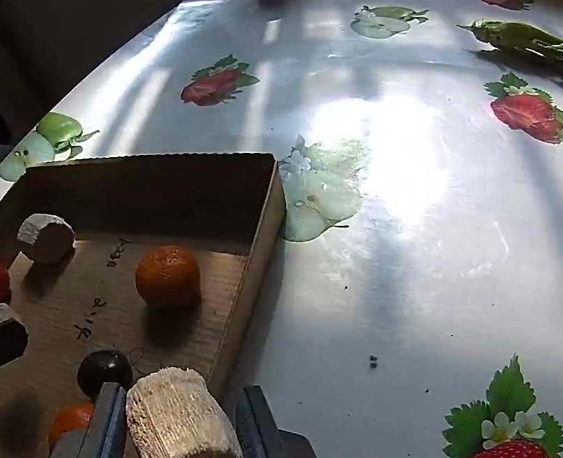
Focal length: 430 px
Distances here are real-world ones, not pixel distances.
Input: how far apart the spot at column 205, row 186 and the spot at column 292, row 170
Output: Around 2.3 inches
Input: Estimate the distance from the camera to the spot at column 127, row 95.
Output: Around 15.7 inches
Input: From the camera, how far is the spot at column 246, row 445?
Output: Around 3.9 inches
Input: Out of the spot at column 431, row 382 and the spot at column 205, row 186, which one is the farther away?
Output: The spot at column 205, row 186
Input: Does the spot at column 292, row 170 sit beyond the 20 inches mark from the camera? True or false?
Output: False
